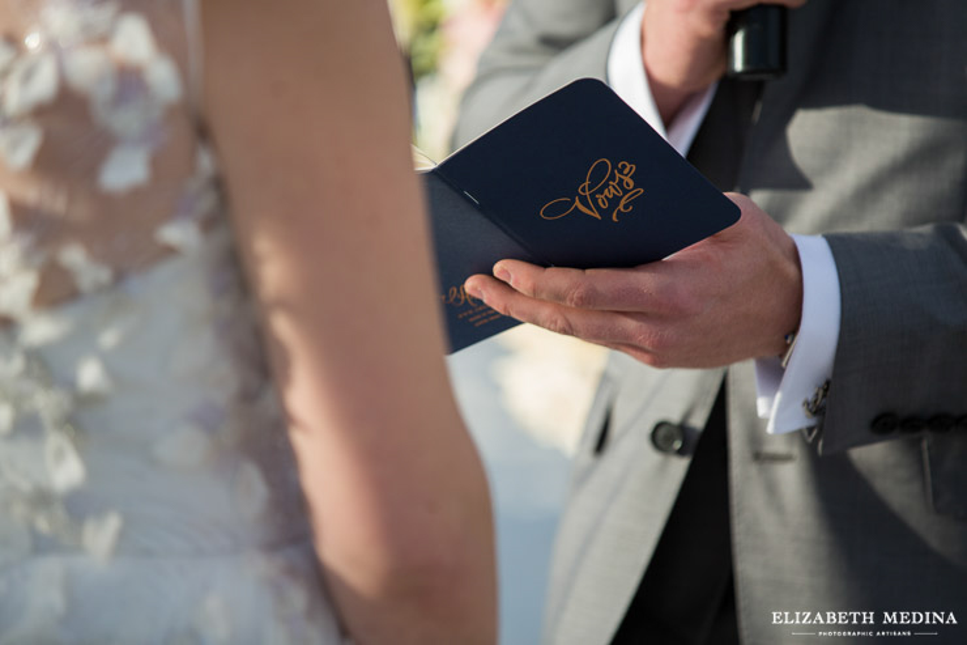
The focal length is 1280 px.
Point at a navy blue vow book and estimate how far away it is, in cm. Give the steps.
Location: (562, 199)
Opposite edges: (434, 238), (688, 162)
Size in pixels = √((688 - 434)² + (238 - 162)²) = 265 px
Physical size ≈ 13.1 cm
Depth = focal length × physical size / size in pixels = 1280 × 13.1 / 265 = 63.3 cm
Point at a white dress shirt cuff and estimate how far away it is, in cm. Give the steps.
Location: (808, 343)
Opposite edges: (782, 432), (823, 238)
Size in pixels = √((823 - 782)² + (432 - 238)²) = 198 px
Physical size ≈ 11.2 cm
Depth = focal length × physical size / size in pixels = 1280 × 11.2 / 198 = 72.4 cm
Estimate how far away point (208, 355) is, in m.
0.570
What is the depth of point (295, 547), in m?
0.597
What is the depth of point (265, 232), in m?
0.544
